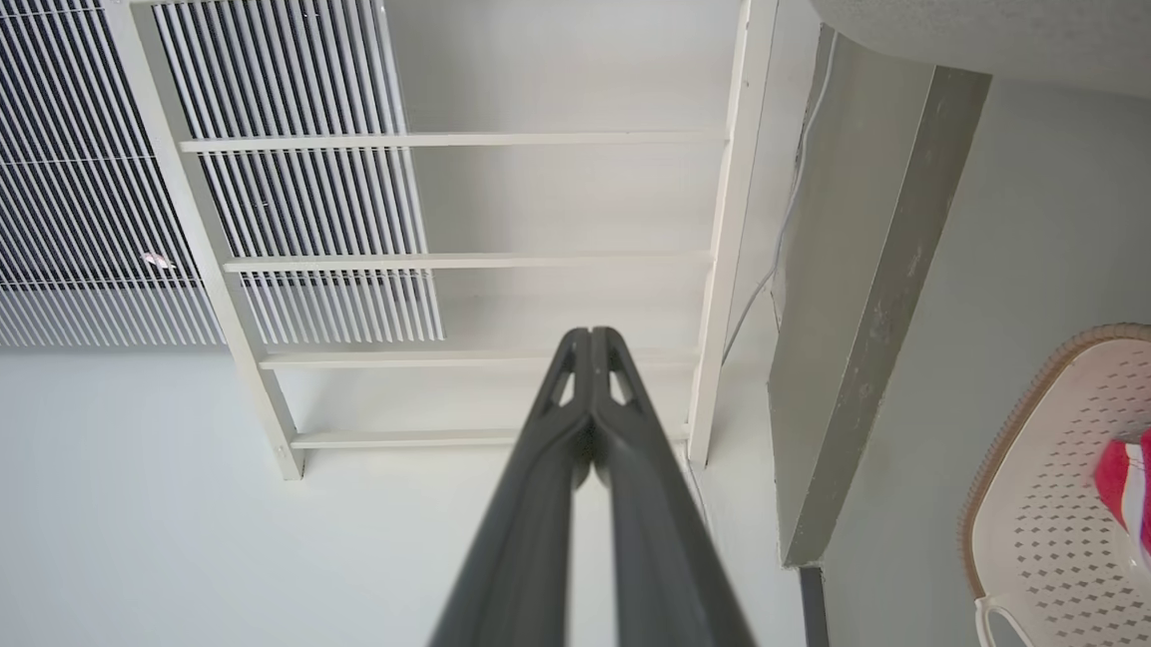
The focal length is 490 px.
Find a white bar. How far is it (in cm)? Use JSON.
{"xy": [471, 261], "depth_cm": 79.2}
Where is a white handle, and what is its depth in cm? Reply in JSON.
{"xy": [986, 605], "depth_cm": 39.5}
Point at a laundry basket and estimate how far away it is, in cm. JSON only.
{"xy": [1088, 610], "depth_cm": 37.3}
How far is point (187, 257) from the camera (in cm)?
97.4
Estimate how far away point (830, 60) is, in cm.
74.9
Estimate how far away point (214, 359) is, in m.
1.08
